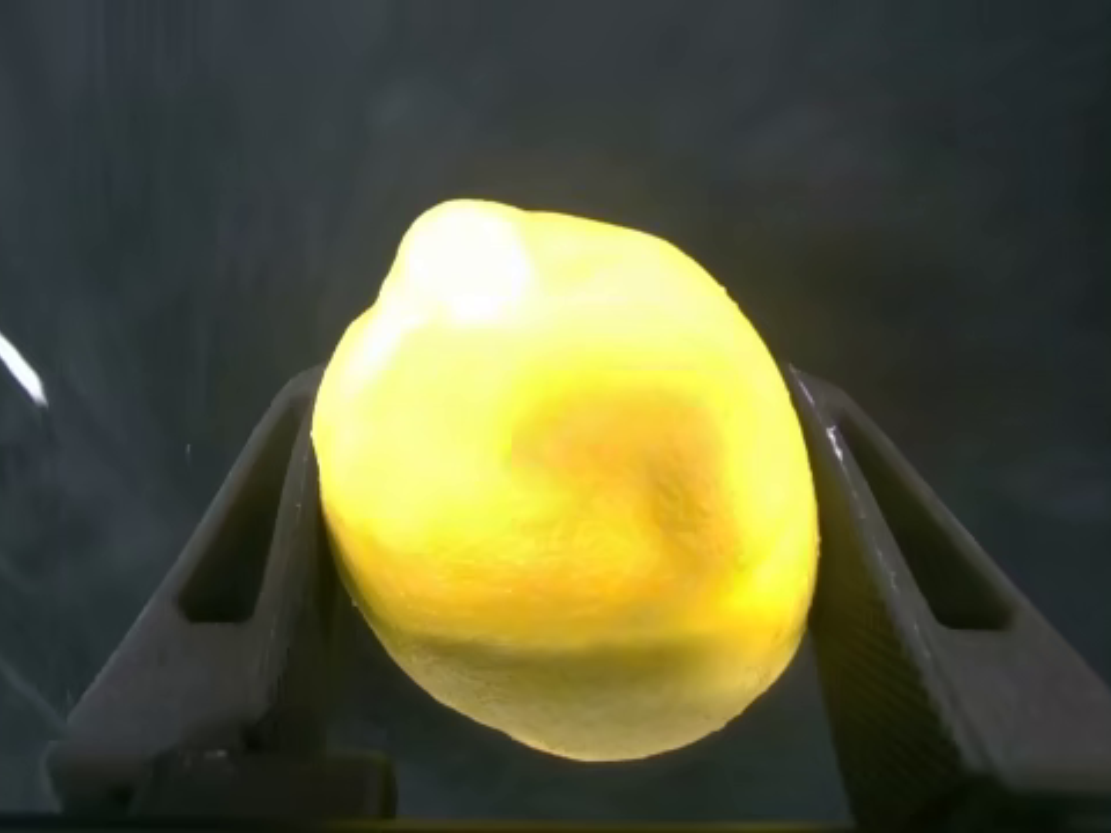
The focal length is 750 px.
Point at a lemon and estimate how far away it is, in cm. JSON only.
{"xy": [570, 489], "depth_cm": 8.4}
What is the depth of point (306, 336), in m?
0.167
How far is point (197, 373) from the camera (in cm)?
17.2
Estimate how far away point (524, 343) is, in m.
0.084
